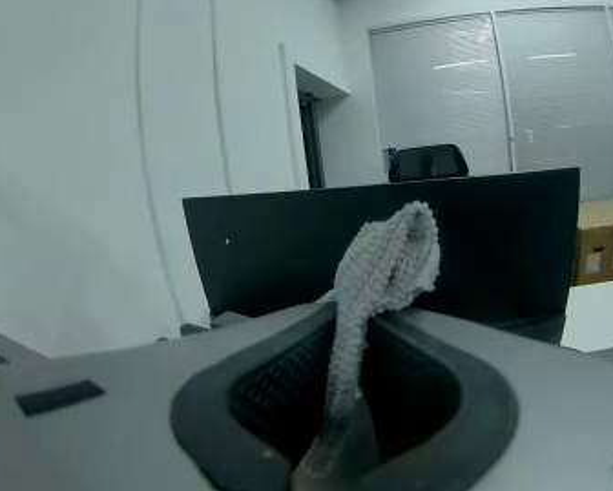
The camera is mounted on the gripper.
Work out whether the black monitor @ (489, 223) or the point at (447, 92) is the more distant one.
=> point at (447, 92)
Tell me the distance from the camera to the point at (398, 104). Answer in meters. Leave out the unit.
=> 2.17
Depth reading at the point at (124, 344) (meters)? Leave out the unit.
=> 0.67
